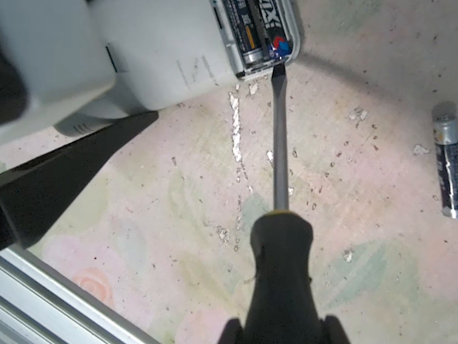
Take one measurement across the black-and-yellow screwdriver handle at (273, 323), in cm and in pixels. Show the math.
True span: about 1.8 cm
Edge pixels: (244, 322), (321, 326)
Span in pixels = sqrt((321 - 244)^2 + (326 - 322)^2) = 77 px
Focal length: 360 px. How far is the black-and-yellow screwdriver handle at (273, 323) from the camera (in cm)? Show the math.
Distance = focal length * true span / span in pixels = 360 * 1.8 / 77 = 8.4 cm
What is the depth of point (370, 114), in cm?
16.7
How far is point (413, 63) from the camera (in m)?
0.158
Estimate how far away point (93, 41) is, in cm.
7.5
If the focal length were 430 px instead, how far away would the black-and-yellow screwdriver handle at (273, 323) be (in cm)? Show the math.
Distance = focal length * true span / span in pixels = 430 * 1.8 / 77 = 10.1 cm
